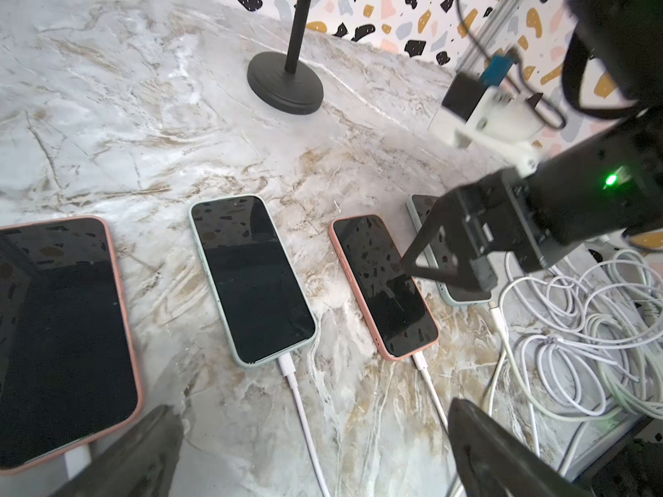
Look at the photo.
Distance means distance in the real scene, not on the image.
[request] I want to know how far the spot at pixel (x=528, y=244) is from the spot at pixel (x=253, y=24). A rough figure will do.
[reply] 51 cm
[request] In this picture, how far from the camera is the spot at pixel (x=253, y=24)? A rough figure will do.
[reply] 46 cm
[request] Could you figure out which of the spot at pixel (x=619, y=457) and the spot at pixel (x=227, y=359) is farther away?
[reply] the spot at pixel (x=619, y=457)
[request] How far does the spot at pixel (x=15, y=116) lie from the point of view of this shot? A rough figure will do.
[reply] 23 cm
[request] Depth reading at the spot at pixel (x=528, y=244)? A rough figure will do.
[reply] 18 cm
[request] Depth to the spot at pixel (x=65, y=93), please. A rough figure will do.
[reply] 26 cm
